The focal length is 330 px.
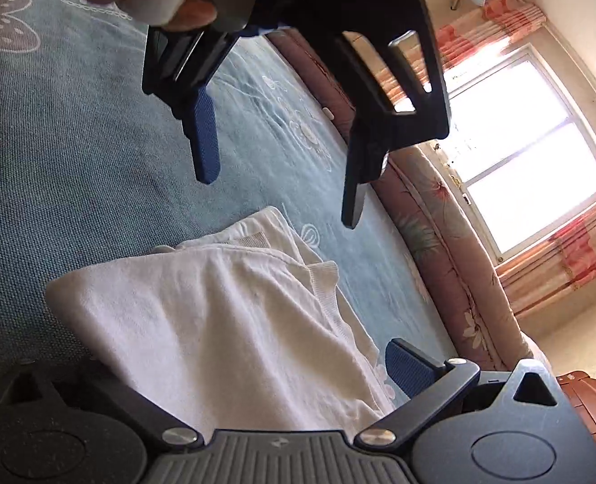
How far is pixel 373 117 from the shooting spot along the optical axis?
0.493ft

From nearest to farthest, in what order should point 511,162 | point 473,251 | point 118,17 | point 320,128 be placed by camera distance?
point 118,17 → point 320,128 → point 473,251 → point 511,162

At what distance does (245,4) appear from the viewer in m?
0.111

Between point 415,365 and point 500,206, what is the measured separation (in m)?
2.764

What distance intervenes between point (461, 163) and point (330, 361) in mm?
2691

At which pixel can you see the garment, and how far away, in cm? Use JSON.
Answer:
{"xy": [224, 321], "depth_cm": 16.4}

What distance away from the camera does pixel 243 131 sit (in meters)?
0.372

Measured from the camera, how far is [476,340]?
928mm

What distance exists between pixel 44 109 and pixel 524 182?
9.599 feet

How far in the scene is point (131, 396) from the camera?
66 millimetres

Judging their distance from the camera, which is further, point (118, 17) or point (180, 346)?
point (118, 17)

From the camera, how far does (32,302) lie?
10.4 centimetres

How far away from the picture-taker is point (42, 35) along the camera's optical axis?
0.542 ft

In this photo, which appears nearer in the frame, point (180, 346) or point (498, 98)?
point (180, 346)

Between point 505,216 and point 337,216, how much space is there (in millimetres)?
2438

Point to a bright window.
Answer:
[530, 155]

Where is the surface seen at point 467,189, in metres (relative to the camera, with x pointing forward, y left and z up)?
(2.405, -1.348, 0.427)

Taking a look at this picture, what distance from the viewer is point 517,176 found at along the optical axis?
2.270 meters

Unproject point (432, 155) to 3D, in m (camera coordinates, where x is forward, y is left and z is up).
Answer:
(2.483, -1.077, 0.703)
